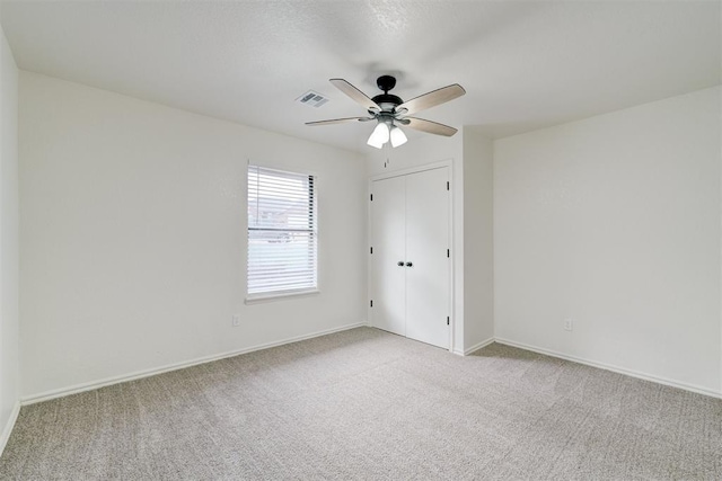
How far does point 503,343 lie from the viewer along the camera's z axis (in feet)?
13.0

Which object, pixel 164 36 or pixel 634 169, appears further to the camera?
pixel 634 169

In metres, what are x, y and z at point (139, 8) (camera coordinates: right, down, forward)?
(-1.20, -1.26, 1.78)

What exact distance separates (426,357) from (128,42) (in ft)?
11.9

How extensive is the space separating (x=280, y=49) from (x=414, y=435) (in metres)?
2.65

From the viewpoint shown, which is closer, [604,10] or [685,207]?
[604,10]

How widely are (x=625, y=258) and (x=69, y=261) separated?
4847mm

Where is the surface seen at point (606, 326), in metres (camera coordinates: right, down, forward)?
(2.40, 0.84, 3.22)

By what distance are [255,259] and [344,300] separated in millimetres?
1407

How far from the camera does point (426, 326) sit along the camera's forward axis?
398 centimetres

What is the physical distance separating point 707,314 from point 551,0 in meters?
2.80

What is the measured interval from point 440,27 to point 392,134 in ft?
2.70

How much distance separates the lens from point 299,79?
8.32 ft

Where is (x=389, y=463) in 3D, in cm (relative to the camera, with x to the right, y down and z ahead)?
(16, 126, 186)

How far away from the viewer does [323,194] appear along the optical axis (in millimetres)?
4285

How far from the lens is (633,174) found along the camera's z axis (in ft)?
10.0

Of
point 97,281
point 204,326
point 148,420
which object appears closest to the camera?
point 148,420

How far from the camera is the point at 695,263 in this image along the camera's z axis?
108 inches

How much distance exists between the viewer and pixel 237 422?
7.38ft

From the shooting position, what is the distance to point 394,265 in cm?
439

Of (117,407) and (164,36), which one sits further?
(117,407)

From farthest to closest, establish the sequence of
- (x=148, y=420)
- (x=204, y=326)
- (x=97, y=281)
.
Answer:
(x=204, y=326) > (x=97, y=281) > (x=148, y=420)

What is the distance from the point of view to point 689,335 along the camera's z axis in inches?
109
